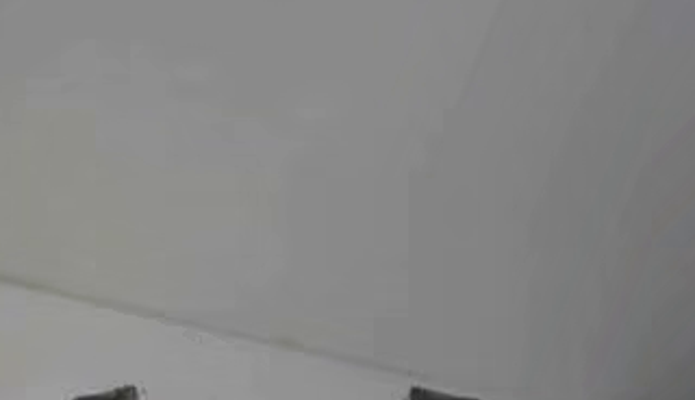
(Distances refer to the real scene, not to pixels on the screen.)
The direct distance between the spot at pixel [20, 96] and the spot at pixel [465, 229] works out to 366 millimetres.
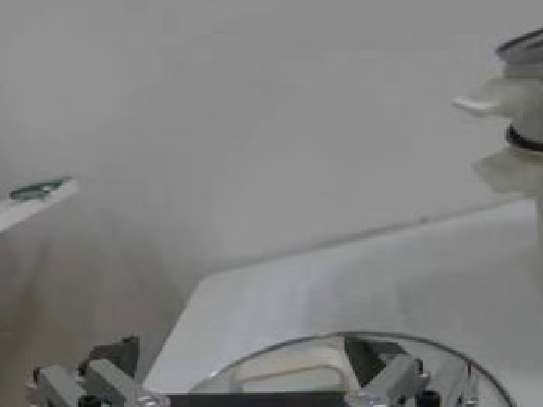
The direct distance between the spot at pixel [249, 258] and the spot at pixel [293, 34] works out to 331 millimetres.
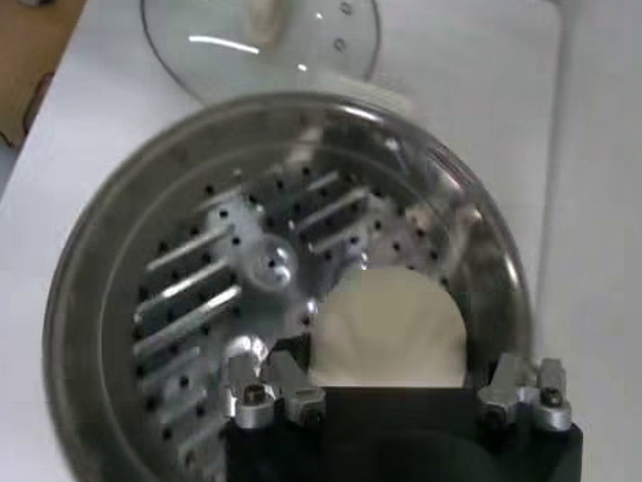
The direct distance between the steel basket at [199, 314] and the held bun at [386, 330] works out to 168 millimetres.
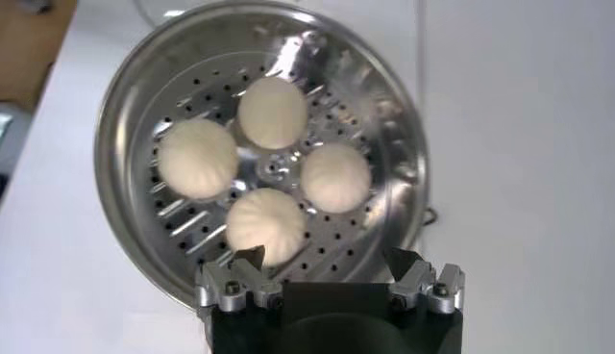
The direct distance between the buns at [274, 117] and the spot at pixel [231, 221] works out to 111 millimetres.
